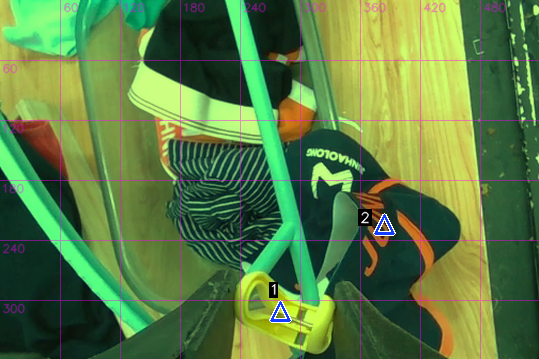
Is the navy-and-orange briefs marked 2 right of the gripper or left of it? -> right
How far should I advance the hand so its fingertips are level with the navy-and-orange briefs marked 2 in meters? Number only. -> 0.069
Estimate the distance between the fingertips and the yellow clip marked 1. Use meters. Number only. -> 0.009
